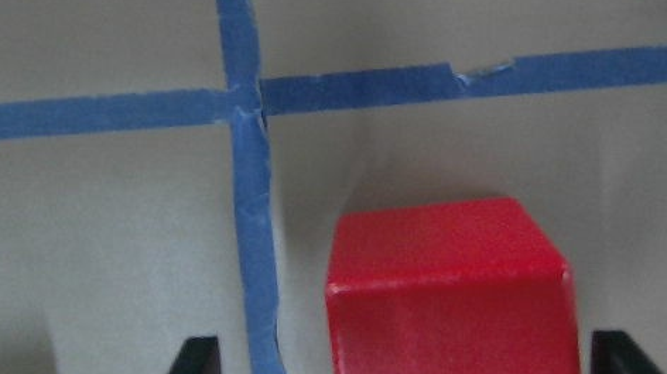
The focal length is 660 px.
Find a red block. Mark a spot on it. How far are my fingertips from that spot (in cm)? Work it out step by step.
Where the fingertips would meet: at (401, 352), depth ≈ 16.0 cm
Red block: at (450, 314), depth ≈ 13.0 cm
Forward = object depth − fingertip depth = 13.0 − 16.0 = -3.0 cm
Right of the fingertips ≈ 0.7 cm
Down from the fingertips ≈ -1.8 cm
Straight-line distance = √(forward² + right² + down²) = √((-3.0)² + 0.7² + (-1.8)²) = 3.6 cm
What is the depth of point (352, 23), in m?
0.170
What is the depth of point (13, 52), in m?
0.174
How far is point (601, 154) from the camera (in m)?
0.173
